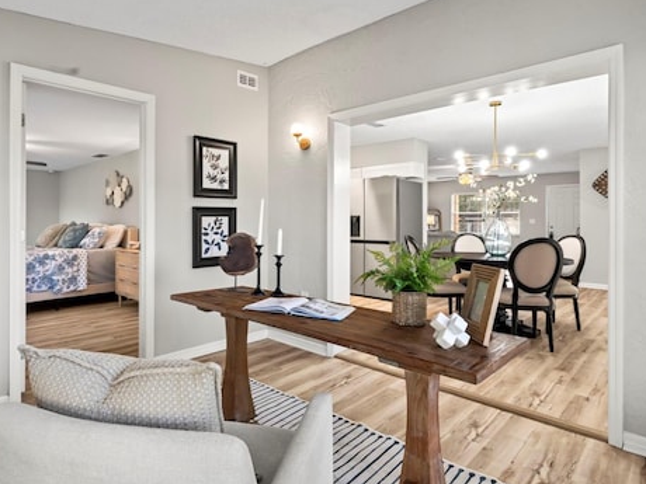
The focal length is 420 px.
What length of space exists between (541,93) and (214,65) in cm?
327

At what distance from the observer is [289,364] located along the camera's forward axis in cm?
337

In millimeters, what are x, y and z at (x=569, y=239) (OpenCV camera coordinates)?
(2889, -45, 5298)

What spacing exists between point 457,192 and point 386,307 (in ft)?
23.2

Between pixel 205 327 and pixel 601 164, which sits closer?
pixel 205 327

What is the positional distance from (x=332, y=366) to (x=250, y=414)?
1.07m

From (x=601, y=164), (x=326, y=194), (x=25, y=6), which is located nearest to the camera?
(x=25, y=6)

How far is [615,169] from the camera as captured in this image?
2185 mm

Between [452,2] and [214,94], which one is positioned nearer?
[452,2]

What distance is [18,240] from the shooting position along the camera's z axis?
2.50 m

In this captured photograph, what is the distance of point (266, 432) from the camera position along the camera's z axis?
1.26m

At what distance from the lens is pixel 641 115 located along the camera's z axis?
2124mm

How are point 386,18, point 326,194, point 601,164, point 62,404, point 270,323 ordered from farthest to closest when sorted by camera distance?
point 601,164
point 326,194
point 386,18
point 270,323
point 62,404

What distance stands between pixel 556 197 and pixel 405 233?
552 cm

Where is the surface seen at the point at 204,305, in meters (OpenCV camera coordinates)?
(-0.64, 0.34, 2.20)

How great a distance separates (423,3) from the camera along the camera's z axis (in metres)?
2.80

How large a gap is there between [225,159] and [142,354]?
174 cm

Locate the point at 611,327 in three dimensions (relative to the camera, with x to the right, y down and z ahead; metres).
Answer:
(1.42, 0.42, 2.26)

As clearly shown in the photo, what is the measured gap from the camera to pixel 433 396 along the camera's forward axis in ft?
4.96

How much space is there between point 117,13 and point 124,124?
2.58m

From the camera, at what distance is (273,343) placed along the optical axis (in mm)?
3914

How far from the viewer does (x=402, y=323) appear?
177 cm

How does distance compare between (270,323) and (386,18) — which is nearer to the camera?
(270,323)
